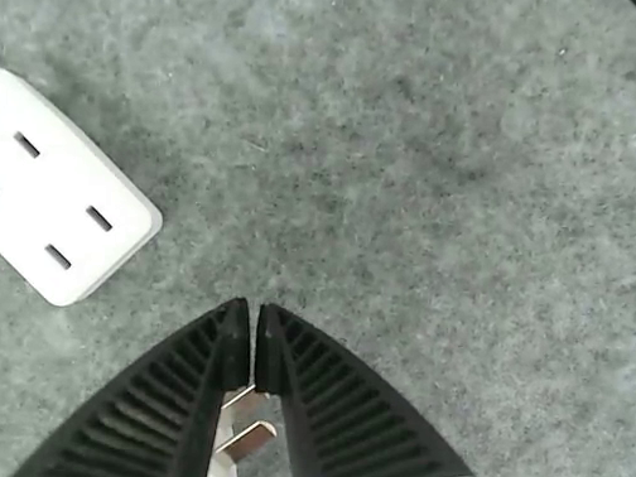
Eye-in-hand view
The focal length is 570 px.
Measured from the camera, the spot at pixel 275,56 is 0.15 m away.
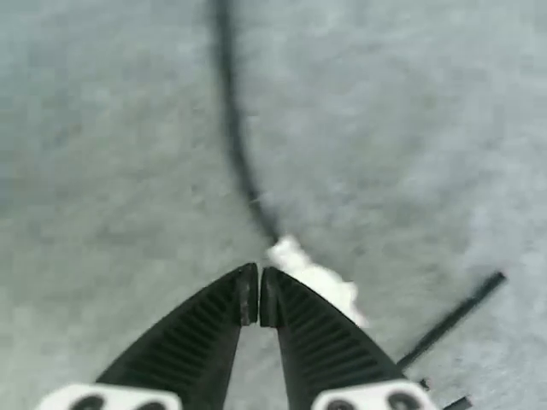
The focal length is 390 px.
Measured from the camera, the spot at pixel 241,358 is 0.20 m away.
